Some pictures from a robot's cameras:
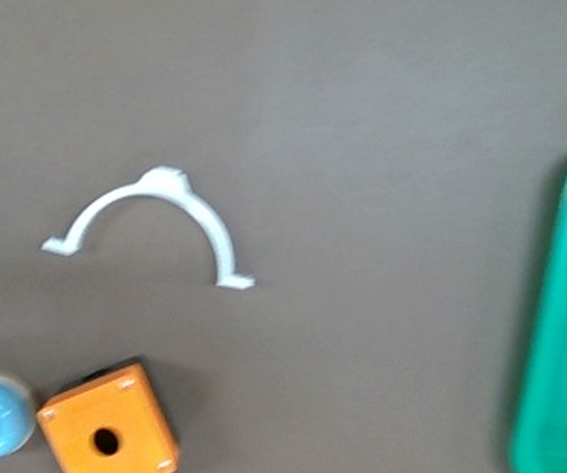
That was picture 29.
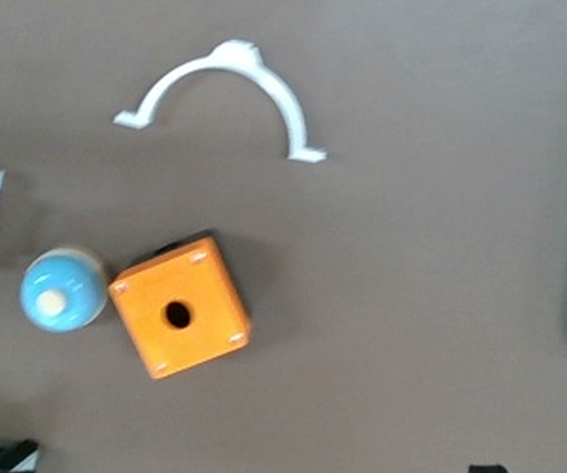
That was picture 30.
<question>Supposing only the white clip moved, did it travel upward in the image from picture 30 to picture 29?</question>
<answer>No</answer>
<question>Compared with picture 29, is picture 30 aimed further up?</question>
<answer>No</answer>
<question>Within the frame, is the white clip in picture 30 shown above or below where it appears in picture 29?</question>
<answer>Above</answer>
